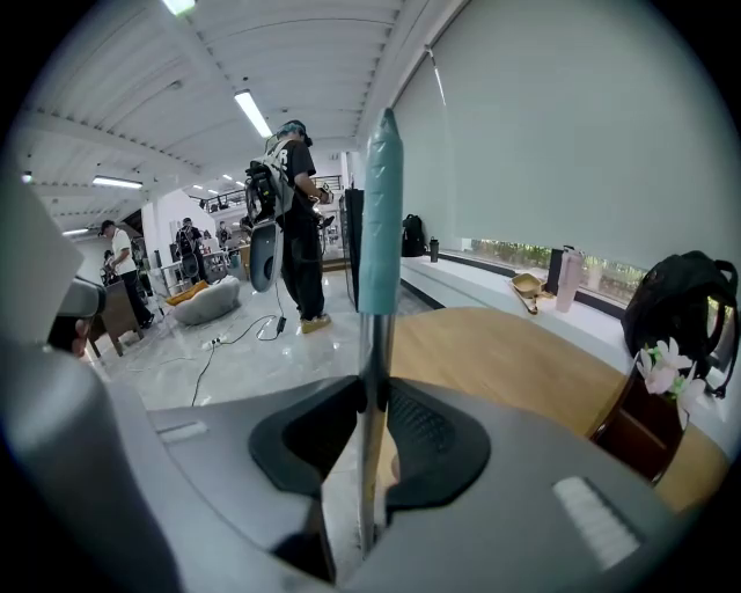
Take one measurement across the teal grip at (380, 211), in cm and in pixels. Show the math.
Physical size ≈ 2.0 cm
Edges: (364, 210), (402, 213)
Size in the image = √((402 − 364)² + (213 − 210)²) = 38 px
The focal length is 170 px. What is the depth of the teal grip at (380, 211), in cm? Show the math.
Depth = focal length × physical size ÷ size in the image = 170 × 2.0 ÷ 38 = 8.9 cm
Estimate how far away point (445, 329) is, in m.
0.427
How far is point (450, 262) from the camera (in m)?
1.505
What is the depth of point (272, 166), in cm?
84.5
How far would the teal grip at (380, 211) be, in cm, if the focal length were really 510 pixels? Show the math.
Depth = focal length × physical size ÷ size in the image = 510 × 2.0 ÷ 38 = 26.8 cm
